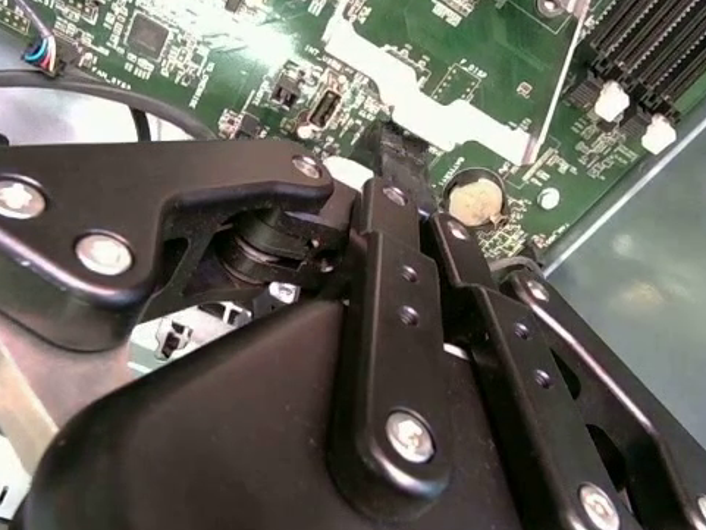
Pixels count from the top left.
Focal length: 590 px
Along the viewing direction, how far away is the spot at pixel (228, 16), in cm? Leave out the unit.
17.9
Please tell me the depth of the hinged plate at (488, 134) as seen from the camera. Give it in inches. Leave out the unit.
5.8
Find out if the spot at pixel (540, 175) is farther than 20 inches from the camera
No.
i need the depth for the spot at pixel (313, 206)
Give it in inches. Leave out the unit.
4.6
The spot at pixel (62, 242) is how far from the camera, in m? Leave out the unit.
0.070
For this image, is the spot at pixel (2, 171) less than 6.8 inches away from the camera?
Yes.
